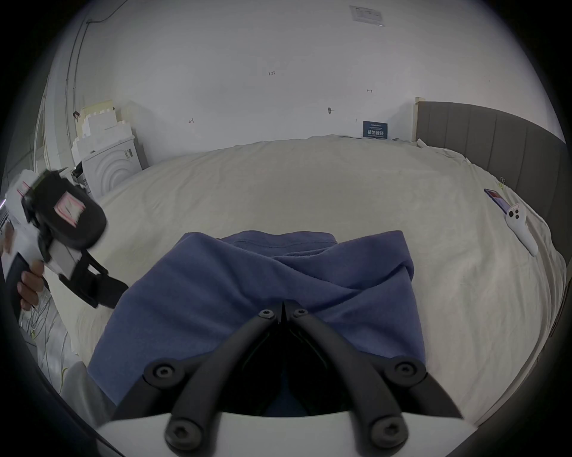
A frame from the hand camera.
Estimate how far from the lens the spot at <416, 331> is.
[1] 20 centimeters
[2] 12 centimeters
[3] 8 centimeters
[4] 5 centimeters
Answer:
3
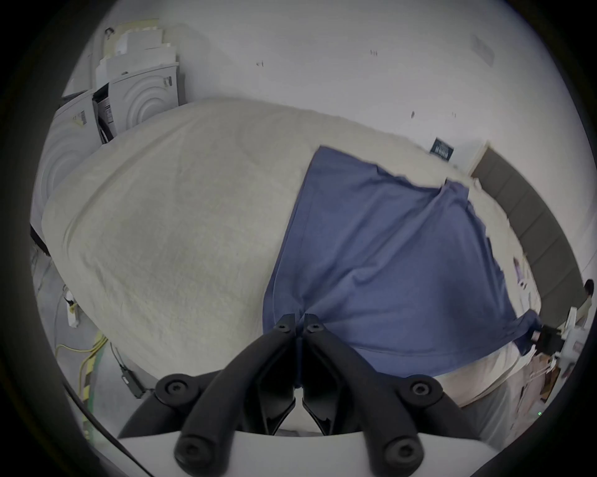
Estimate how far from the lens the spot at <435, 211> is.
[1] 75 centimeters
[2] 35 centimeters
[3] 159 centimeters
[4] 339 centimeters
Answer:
2
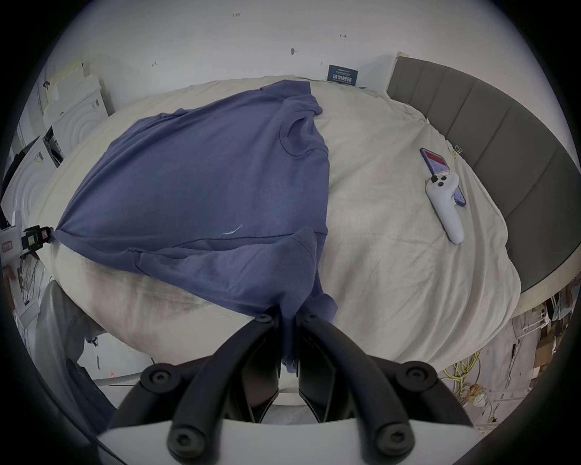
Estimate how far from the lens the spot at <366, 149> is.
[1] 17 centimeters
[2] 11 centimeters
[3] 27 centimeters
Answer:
3
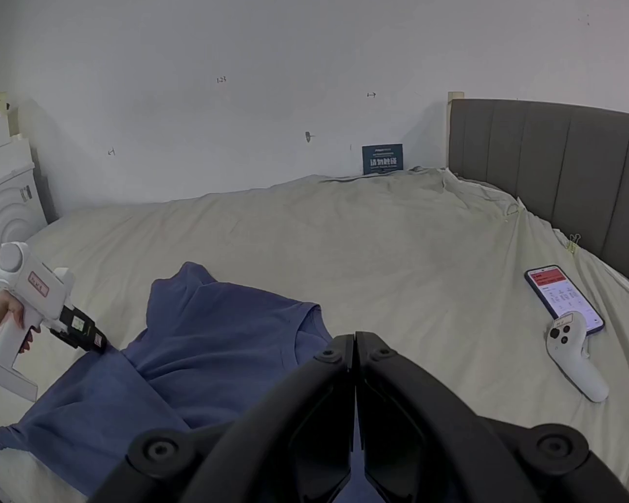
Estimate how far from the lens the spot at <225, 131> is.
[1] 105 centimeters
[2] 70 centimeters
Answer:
1
